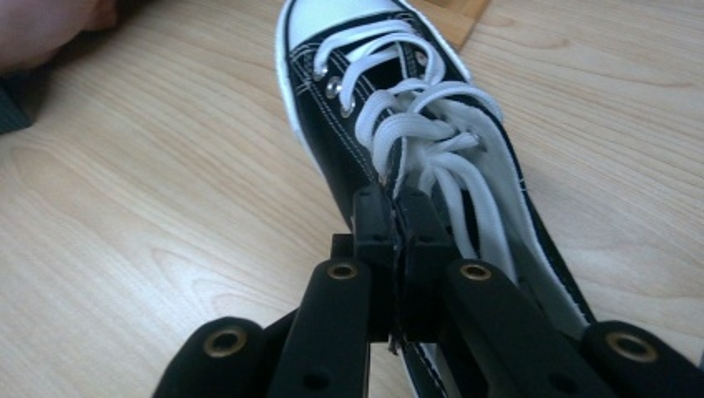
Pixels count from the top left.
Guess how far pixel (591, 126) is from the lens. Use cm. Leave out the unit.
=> 19.1
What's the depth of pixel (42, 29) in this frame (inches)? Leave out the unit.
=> 8.0
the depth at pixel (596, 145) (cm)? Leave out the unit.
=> 18.7
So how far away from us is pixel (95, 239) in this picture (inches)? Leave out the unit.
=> 7.9
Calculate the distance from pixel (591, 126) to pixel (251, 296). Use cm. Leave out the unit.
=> 19.8
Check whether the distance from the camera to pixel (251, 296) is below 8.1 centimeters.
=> No.
